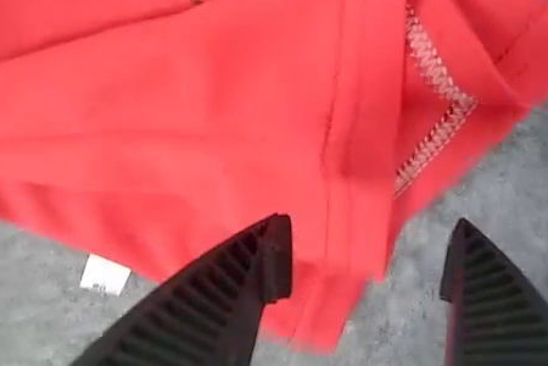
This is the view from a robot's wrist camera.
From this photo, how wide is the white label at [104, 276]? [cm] 1.6 centimetres, roughly.
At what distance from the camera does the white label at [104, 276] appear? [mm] Looks like 212 millimetres.
